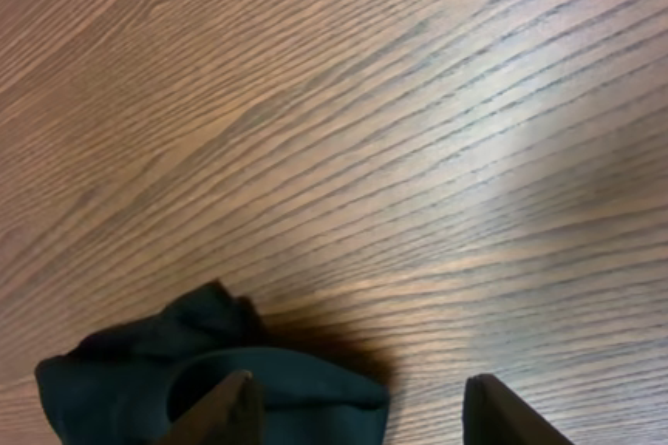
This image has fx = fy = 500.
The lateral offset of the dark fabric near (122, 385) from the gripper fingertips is 170mm to the left.
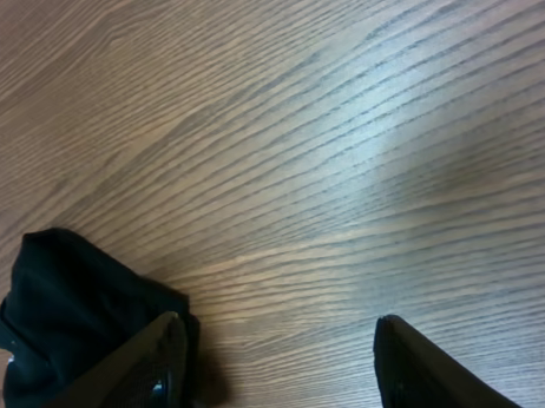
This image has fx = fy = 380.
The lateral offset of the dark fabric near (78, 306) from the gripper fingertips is 179mm to the left.
